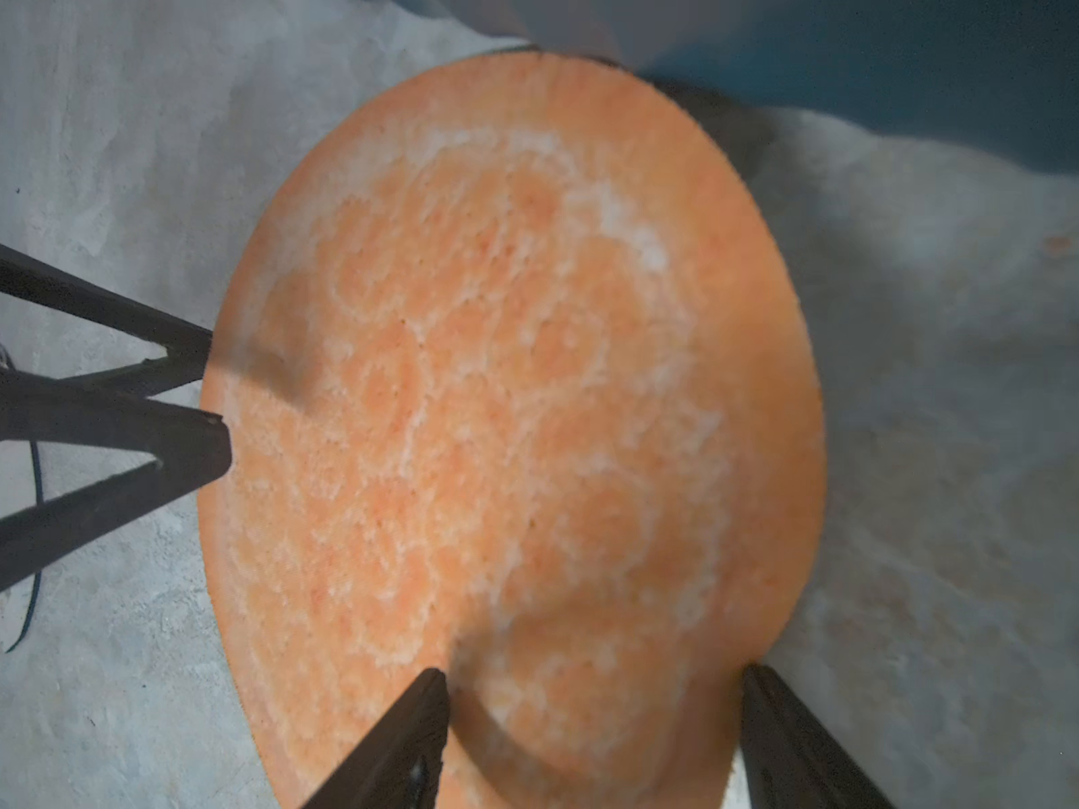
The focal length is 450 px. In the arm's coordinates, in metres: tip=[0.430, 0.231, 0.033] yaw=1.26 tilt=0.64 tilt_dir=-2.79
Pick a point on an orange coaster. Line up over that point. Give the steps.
Orange coaster: pixel (510, 383)
Spot straight below the gripper: (598, 680)
Error right in the picture ~ -0.018 m
Error up in the picture ~ 0.058 m
Picture right, in the arm's axes = (cos(yaw), sin(yaw)) = (cos(1.26), sin(1.26)) = (0.306, 0.952)
Picture up, in the arm's axes = (-sin(yaw), cos(yaw)) = (-0.952, 0.306)
Move = error right * picture right + error up * picture up = -0.018 * (0.306, 0.952) + 0.058 * (-0.952, 0.306) = (-0.061, 0.001) m
Goal = tip + move = (0.430, 0.231) + (-0.061, 0.001) = (0.369, 0.232) m
Length of the move = sqrt((-0.061)**2 + 0.001**2) = 0.061 m
Lined up before moving (within 0.02 m)? 0.061 >= 0.02, so no
